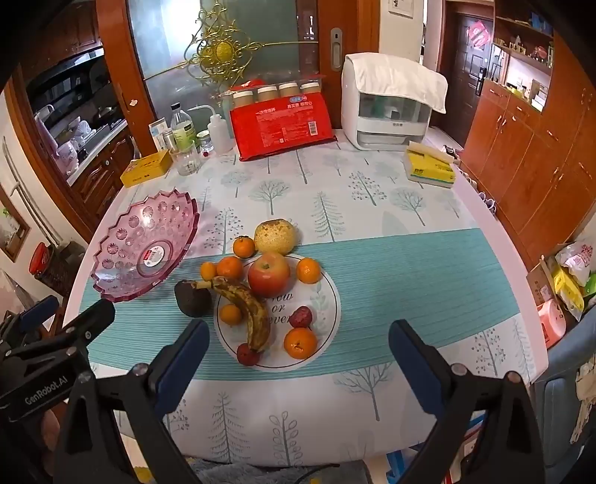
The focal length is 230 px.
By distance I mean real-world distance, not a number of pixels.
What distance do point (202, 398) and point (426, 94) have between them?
0.828 metres

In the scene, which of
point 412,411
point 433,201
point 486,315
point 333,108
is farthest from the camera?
point 333,108

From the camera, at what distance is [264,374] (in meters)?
0.293

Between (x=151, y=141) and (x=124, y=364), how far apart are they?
30.86 inches

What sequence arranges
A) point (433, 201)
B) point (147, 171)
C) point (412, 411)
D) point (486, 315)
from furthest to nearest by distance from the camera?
point (147, 171), point (433, 201), point (486, 315), point (412, 411)

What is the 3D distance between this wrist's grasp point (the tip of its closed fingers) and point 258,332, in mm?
184

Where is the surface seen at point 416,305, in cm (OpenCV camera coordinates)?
(19.7, 8.1, 34.0)

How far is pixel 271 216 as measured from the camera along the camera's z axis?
468 mm

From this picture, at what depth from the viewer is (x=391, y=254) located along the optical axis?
15.77 inches

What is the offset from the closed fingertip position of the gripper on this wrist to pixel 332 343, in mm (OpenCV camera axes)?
(48, 91, 188)

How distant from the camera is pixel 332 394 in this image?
273mm

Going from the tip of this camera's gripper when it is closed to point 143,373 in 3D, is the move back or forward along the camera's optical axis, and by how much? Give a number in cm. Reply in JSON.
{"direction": "back", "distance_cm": 6.6}

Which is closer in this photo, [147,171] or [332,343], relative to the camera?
[332,343]

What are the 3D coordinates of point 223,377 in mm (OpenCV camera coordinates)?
(-112, 179, 290)

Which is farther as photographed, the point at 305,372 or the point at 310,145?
the point at 310,145

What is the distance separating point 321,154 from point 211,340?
548mm

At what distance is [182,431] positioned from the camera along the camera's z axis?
23.4cm

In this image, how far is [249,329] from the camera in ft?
0.990

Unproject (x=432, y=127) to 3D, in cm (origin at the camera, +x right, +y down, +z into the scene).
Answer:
(196.8, -190.6, 253.6)

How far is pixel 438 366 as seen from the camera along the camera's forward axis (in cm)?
6.7

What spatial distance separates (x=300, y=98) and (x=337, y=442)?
756 millimetres

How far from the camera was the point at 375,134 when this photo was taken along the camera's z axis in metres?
0.565

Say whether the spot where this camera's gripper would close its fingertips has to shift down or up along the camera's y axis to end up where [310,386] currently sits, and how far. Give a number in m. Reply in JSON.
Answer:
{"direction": "down", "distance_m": 0.144}

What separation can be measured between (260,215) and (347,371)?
0.346 meters

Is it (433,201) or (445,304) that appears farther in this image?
(433,201)

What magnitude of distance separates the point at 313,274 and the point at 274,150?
419mm

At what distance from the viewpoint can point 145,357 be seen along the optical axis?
0.986 feet
